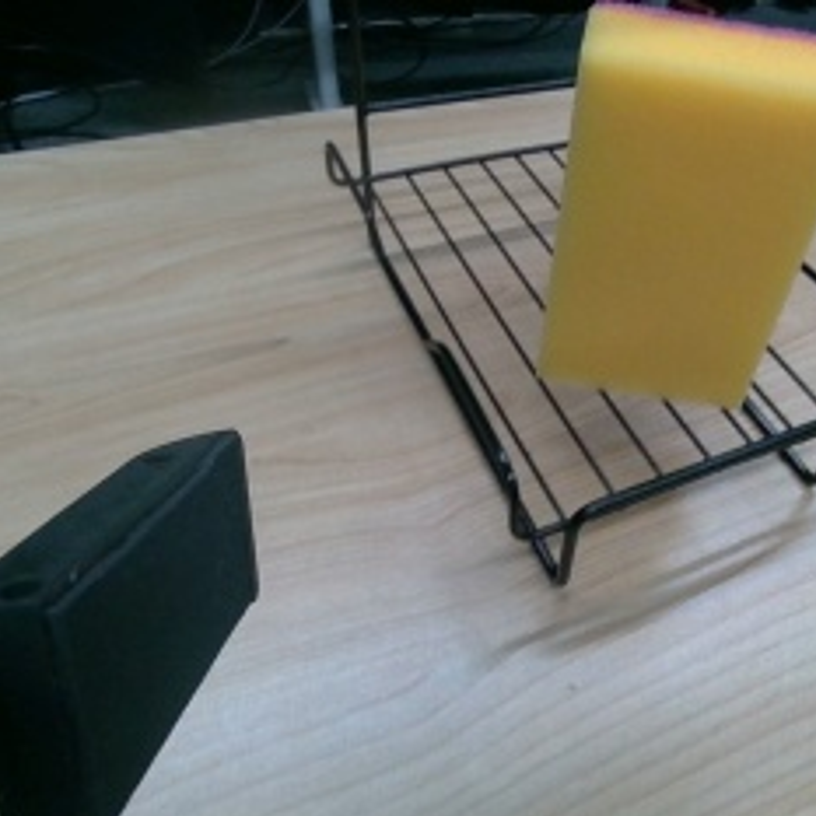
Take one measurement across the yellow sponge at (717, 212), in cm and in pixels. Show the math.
True size: about 6.7 cm
Edges: (566, 187), (814, 229)
Size in the image = sqrt((814 - 566)^2 + (229 - 187)^2) = 252 px
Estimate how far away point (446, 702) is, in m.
0.219
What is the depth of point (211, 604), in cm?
8.2
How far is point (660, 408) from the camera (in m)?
0.301
